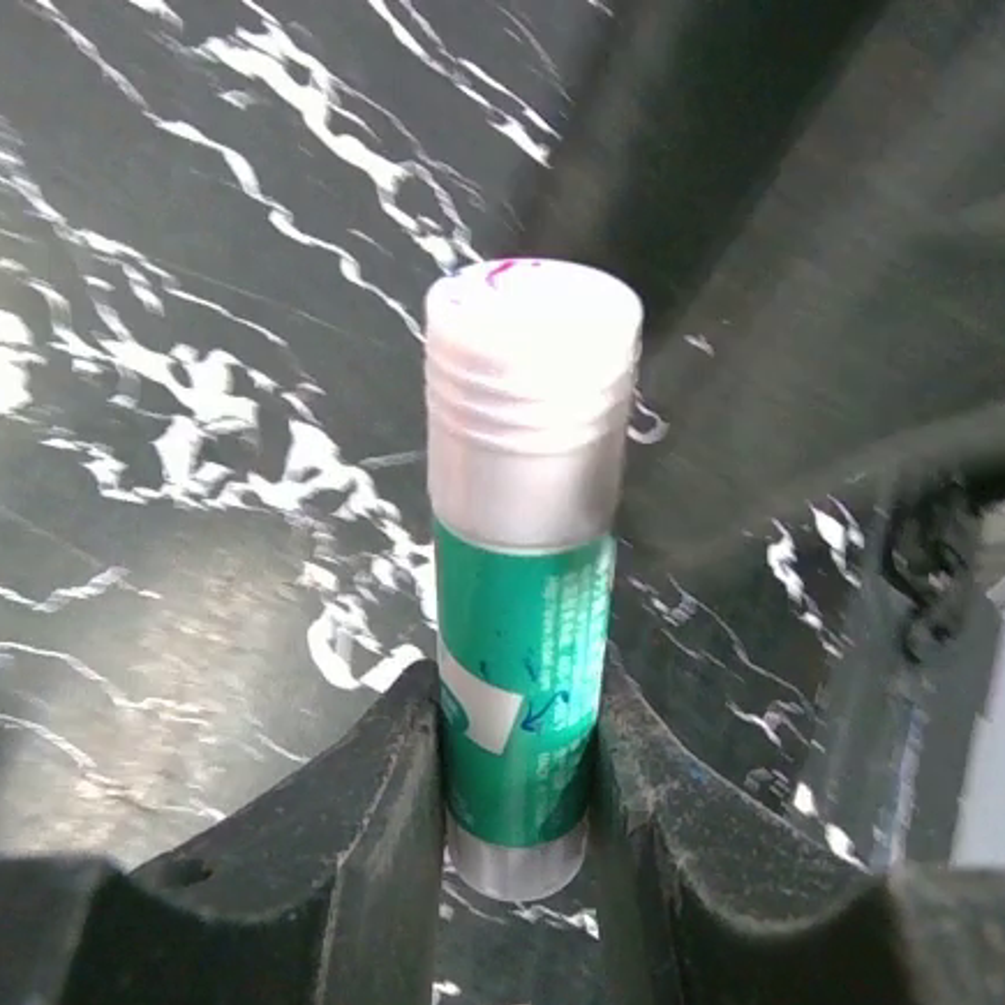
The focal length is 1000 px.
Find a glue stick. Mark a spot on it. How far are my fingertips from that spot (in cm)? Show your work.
Where the fingertips would meet: pixel (515, 683), depth ≈ 14.9 cm
Glue stick: pixel (532, 322), depth ≈ 8.5 cm
Ahead = object depth − fingertip depth = 8.5 − 14.9 = -6.4 cm
Right of the fingertips ≈ 0.2 cm
Down from the fingertips ≈ -3.8 cm
Total distance = √(ahead² + right² + down²) = √((-6.4)² + 0.2² + (-3.8)²) = 7.4 cm
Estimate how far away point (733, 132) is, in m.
0.10
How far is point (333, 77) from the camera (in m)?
0.30
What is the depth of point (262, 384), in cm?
27.3
